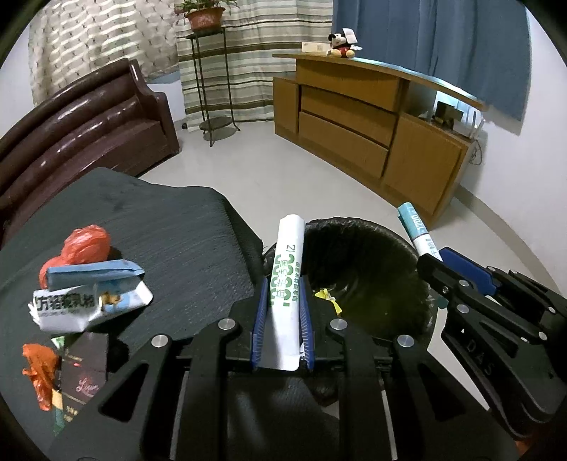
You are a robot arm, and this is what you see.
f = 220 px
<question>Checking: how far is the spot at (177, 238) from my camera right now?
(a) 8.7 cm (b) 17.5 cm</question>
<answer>(b)</answer>
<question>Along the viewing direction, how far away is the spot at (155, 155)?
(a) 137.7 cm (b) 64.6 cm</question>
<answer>(a)</answer>
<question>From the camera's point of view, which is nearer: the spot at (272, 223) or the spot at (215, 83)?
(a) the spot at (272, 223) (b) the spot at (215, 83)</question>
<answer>(a)</answer>
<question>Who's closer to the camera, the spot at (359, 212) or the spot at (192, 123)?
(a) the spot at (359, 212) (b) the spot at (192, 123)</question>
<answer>(a)</answer>
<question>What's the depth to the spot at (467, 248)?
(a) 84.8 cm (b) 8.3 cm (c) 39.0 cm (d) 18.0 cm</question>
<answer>(a)</answer>
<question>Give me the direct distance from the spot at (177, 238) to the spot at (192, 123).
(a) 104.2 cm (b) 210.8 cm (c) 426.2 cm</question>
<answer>(b)</answer>
